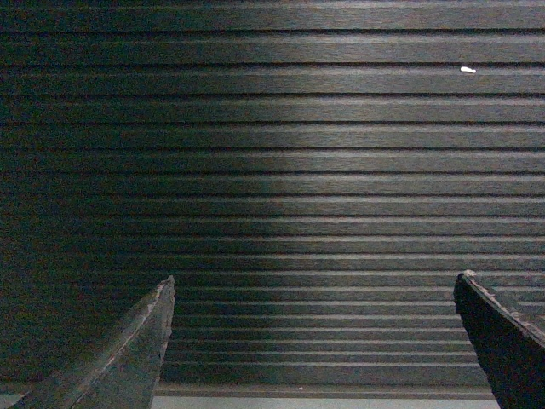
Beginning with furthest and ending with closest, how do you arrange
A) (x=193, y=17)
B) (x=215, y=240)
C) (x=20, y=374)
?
(x=20, y=374) → (x=215, y=240) → (x=193, y=17)

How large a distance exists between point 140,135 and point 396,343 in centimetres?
37.3

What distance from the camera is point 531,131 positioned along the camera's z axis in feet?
0.955

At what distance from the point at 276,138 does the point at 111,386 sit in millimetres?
247

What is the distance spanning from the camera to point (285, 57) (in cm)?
25.7

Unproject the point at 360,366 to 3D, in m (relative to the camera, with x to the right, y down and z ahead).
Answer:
(0.106, 0.205, 0.447)

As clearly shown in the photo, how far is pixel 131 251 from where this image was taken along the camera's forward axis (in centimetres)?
35.3

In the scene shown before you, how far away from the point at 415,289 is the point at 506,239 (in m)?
0.103

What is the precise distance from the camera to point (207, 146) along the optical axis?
0.980 feet

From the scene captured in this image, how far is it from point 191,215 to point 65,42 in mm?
169

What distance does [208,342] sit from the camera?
0.431 meters

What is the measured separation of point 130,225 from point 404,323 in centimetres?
32.6

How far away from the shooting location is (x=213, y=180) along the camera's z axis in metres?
0.314

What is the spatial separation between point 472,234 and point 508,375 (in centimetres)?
30.0

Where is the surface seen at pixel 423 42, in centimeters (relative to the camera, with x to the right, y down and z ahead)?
(10.7, -12.4, 25.3)

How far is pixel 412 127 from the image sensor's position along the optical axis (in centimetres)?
29.1

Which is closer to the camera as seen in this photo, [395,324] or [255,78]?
[255,78]

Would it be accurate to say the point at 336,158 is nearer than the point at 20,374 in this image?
Yes

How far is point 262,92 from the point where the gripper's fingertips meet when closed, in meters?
0.207

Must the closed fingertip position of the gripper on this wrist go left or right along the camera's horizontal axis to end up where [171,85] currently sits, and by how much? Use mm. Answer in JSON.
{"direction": "left", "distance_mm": 93}

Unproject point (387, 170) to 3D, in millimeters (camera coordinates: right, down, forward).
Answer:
(98, -35, 310)

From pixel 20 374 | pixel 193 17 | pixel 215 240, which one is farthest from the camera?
pixel 20 374

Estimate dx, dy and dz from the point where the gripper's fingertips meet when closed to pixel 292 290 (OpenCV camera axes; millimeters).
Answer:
(6, 67, 281)

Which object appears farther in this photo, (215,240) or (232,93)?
(215,240)

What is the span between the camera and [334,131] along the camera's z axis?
29.4 centimetres

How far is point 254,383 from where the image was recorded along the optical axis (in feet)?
1.522

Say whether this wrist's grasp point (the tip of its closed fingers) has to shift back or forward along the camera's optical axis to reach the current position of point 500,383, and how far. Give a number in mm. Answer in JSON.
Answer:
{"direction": "back", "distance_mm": 21}
